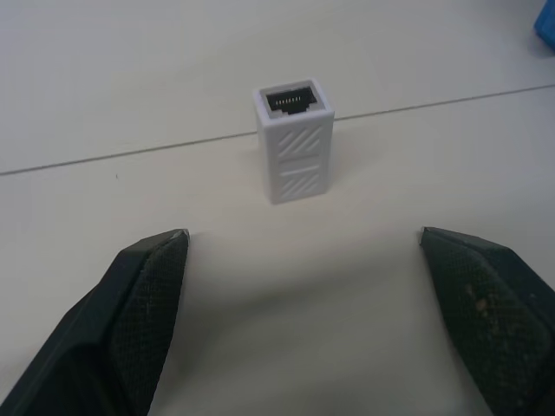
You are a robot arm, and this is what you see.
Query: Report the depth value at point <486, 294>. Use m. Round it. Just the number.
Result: 0.07
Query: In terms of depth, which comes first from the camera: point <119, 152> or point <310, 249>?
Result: point <310, 249>
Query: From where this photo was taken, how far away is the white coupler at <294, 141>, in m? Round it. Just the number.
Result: 0.10
